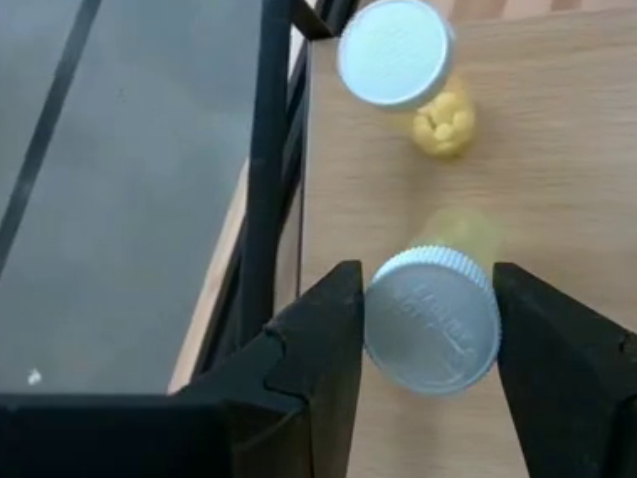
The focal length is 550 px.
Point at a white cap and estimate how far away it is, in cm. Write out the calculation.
Position in the image: (434, 327)
Opposite edges: (432, 246), (432, 394)
Apparent size = 394 - 246 = 148 px
Real size ~ 2.6 cm
Depth = focal length * real size / apparent size = 550 * 2.6 / 148 = 9.7 cm
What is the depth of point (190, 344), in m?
0.346
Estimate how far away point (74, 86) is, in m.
1.594
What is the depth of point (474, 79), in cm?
17.2
